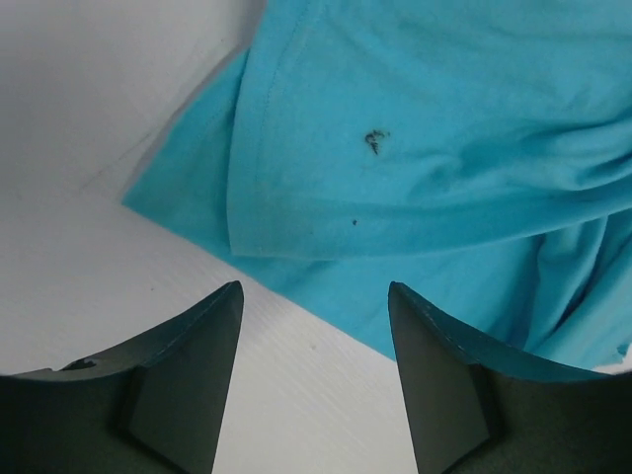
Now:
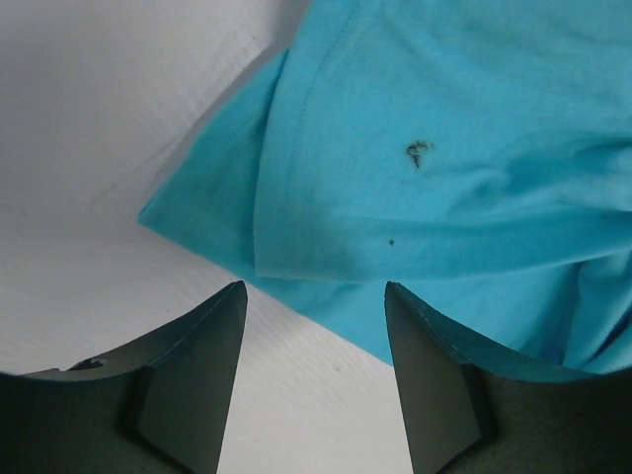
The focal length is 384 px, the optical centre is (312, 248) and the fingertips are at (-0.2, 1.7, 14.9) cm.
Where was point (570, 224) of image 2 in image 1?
[521, 204]
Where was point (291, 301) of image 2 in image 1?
[266, 280]
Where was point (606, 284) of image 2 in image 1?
[561, 262]
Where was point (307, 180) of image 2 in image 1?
[274, 166]
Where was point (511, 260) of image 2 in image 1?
[468, 238]
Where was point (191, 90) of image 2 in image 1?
[167, 86]
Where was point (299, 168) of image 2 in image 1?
[267, 155]
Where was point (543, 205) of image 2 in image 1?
[495, 187]
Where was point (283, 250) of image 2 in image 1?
[255, 231]
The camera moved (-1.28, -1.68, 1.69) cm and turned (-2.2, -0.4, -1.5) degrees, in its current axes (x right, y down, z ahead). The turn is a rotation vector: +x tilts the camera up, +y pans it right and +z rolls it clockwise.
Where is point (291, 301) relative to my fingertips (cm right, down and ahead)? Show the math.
In image 1: (266, 280)
Lens distortion: small
Corrected for the turn = (266, 280) rotated by (2.2, 0.4, 1.5) degrees = (268, 264)
Shift in y = 264 - 301 = -37 px
Pixels from centre = 264 - 248 = 16 px
Depth = (focal length * move down - pixels from centre * move ahead) / shift = (384 * (-1.68) - 16 * 1.69) / (-37) = (-645.12 - 27.04) / (-37) = -672.16 / (-37) = 18.2 cm
Right of the camera = (x - centre x) * depth / focal length = (291 - 312) * 18.2 / 384 = -1.0 cm
Down from the camera = (y - centre y) * depth / focal length = (301 - 248) * 18.2 / 384 = 2.5 cm
Offset = (right, down, depth) - fingertips = (-1.0, 2.5, 18.2) - (-0.2, 1.7, 14.9) = (-0.8, 0.8, 3.3) cm
Is that point where the fingertips would close? no
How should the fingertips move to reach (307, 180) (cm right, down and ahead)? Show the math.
In image 1: (274, 166)
Lens distortion: small
Corrected for the turn = (274, 166) rotated by (2.2, 0.4, 1.5) degrees = (279, 150)
Shift in y = 150 - 180 = -30 px
Pixels from centre = 150 - 248 = -98 px
Depth = (focal length * move down - pixels from centre * move ahead) / shift = (384 * (-1.68) - (-98) * 1.69) / (-30) = (-645.12 - (-165.62)) / (-30) = -479.5 / (-30) = 16.0 cm
Right of the camera = (x - centre x) * depth / focal length = (307 - 312) * 16.0 / 384 = -0.2 cm
Down from the camera = (y - centre y) * depth / focal length = (180 - 248) * 16.0 / 384 = -2.8 cm
Offset = (right, down, depth) - fingertips = (-0.2, -2.8, 16.0) - (-0.2, 1.7, 14.9) = (0.0, -4.5, 1.1) cm
Is that point where the fingertips would close? no
